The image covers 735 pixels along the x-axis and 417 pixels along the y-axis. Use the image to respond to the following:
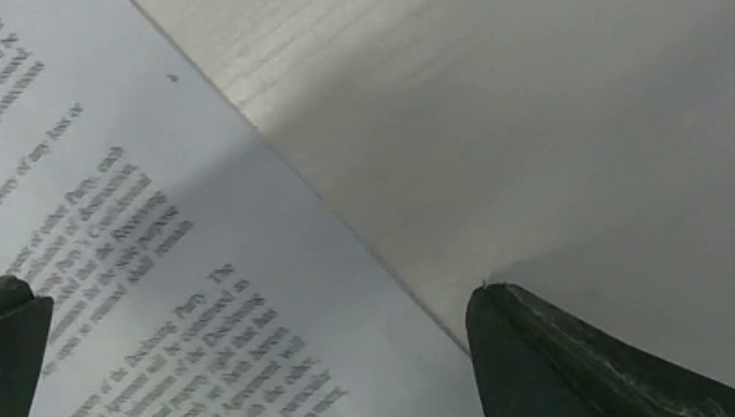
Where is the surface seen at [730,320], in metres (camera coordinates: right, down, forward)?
(0.064, 0.020, 0.148)

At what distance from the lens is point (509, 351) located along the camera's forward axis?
0.432 feet

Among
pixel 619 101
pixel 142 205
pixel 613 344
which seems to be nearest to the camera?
pixel 613 344

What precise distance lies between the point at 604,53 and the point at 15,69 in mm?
122

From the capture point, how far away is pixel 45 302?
5.83 inches

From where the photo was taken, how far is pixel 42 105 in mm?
165

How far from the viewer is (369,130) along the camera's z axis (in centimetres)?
15.3

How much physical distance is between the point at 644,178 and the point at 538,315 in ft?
0.124

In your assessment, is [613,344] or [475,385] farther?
[475,385]

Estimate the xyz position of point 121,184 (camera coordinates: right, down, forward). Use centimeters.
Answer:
(-5.4, -0.5, 16.6)

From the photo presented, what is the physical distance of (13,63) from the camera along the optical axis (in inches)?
6.49

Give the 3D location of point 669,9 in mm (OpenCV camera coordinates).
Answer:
(50, -34, 138)

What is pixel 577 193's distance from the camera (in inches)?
5.84

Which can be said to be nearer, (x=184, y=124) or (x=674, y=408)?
(x=674, y=408)

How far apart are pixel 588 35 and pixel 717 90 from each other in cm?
2.3

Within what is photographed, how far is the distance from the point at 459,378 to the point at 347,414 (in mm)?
25

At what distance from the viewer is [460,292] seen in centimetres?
15.7

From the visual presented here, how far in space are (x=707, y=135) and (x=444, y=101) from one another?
4.5 cm

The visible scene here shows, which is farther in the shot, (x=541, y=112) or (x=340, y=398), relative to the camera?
(x=340, y=398)

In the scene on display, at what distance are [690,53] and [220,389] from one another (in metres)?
0.115

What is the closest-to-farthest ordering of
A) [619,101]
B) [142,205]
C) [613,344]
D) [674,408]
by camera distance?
1. [674,408]
2. [613,344]
3. [619,101]
4. [142,205]

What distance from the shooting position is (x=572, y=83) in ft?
0.473

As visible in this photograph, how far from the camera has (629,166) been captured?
145 mm
